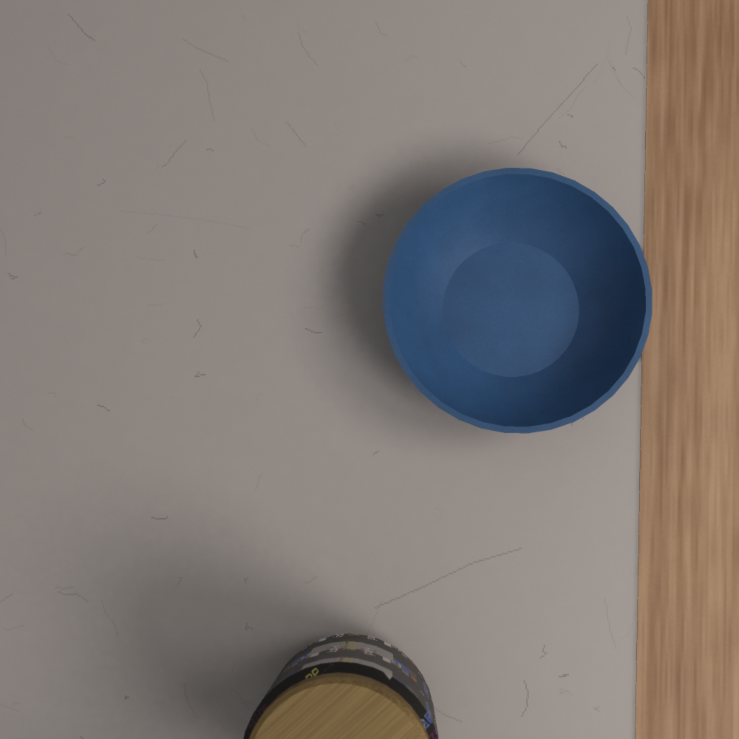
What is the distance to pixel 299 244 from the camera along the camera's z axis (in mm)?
579

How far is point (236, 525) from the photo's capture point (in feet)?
1.855

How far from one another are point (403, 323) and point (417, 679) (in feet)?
0.533

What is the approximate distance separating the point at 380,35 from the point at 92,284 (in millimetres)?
192

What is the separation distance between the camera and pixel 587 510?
1.844 feet

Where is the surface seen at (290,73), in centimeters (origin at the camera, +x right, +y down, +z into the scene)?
(-4.0, -14.9, 58.9)

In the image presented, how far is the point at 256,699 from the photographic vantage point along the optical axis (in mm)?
556

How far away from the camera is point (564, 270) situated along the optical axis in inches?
22.46

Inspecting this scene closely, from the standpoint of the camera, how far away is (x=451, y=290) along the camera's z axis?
57.1 cm

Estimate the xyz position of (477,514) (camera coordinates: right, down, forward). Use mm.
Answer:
(52, 70, 563)

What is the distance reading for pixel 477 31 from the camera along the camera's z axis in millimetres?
588

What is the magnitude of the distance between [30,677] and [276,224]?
0.820 ft

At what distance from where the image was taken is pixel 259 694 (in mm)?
557

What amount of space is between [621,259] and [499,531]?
0.142m

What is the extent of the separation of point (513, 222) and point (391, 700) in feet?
0.796

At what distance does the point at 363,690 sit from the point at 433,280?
21.1 cm

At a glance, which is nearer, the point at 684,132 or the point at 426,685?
the point at 426,685

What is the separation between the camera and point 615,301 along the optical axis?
21.84 inches

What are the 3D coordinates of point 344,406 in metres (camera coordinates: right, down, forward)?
(-0.012, 0.018, 0.570)
